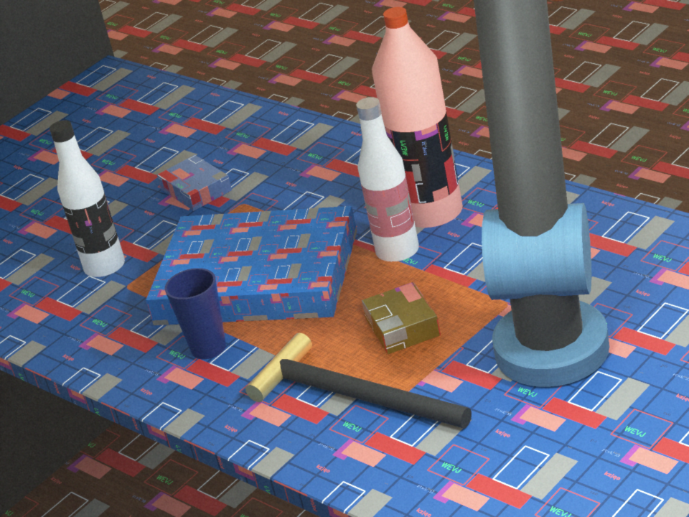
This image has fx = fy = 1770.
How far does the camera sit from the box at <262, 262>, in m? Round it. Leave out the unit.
2.4
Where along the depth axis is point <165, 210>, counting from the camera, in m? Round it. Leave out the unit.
2.6
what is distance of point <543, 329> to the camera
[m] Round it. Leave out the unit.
2.1
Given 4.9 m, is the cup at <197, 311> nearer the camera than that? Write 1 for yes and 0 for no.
1
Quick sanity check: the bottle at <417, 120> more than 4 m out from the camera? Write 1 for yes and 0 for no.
0
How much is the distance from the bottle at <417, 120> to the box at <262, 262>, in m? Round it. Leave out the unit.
0.3
